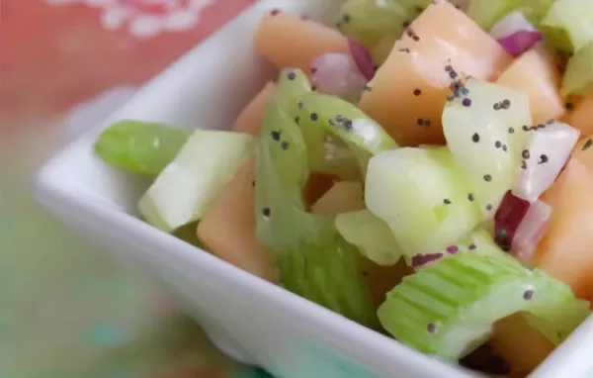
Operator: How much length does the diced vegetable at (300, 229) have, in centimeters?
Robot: ~3.1 centimeters
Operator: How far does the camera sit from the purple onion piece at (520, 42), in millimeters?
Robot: ~181 millimeters
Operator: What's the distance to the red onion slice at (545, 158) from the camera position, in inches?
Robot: ~6.4 inches
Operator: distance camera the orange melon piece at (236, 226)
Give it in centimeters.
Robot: ~17.5 centimeters
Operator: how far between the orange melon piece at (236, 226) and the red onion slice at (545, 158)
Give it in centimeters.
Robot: ~4.2 centimeters
